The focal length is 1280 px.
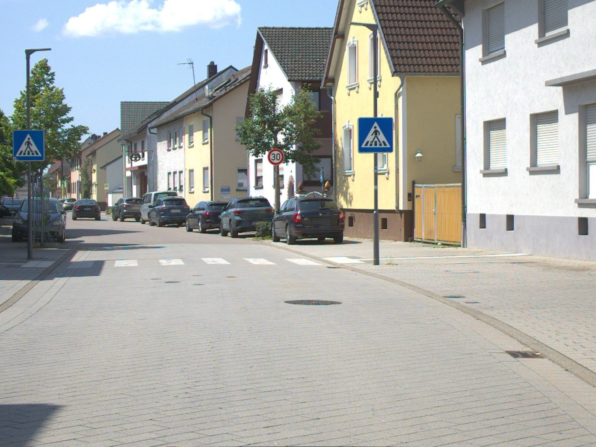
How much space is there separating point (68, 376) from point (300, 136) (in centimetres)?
3675

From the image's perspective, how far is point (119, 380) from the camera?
1035 cm

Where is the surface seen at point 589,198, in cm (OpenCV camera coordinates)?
(612, -53, 2679)

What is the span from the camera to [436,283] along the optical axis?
20.7m

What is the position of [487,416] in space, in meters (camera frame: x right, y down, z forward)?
(1.30, 1.31, 8.72)

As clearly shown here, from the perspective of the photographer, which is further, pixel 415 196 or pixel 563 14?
pixel 415 196

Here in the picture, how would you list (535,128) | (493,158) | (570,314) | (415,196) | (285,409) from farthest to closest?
(415,196) > (493,158) > (535,128) > (570,314) > (285,409)

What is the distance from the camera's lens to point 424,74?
3896cm

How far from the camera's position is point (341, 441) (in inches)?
307

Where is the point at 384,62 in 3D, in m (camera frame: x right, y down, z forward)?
(2.83, -5.29, 42.01)

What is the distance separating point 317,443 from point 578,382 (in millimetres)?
3522

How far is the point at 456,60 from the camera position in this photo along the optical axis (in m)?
39.2

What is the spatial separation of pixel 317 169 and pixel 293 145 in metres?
1.29

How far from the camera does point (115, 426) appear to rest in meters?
8.17

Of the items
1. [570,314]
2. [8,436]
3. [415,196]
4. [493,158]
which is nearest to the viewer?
[8,436]

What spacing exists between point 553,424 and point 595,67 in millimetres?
19123

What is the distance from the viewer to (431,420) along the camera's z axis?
8.44 meters

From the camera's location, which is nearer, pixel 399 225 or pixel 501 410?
pixel 501 410

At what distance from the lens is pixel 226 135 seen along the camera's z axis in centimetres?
7050

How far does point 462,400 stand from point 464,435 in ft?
4.53

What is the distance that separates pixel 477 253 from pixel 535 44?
505cm

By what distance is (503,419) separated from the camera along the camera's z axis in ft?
28.1

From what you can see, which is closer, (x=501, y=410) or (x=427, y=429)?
(x=427, y=429)
